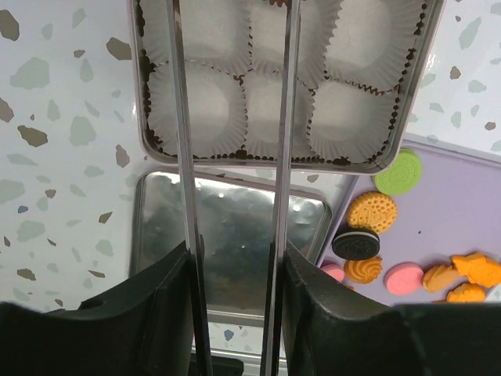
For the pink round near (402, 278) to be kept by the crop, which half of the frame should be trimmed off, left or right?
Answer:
left
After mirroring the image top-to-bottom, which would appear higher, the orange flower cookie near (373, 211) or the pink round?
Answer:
the pink round
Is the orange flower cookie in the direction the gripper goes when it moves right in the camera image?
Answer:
yes
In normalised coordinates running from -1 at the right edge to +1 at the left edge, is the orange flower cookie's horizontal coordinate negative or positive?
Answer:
negative
